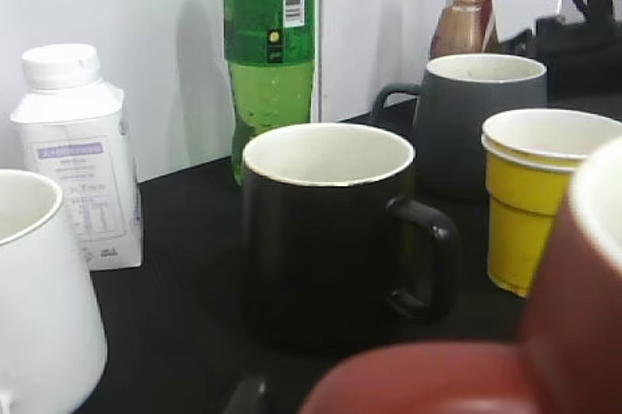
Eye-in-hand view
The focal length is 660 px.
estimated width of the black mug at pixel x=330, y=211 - 9.6 cm
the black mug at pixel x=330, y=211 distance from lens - 27.9 cm
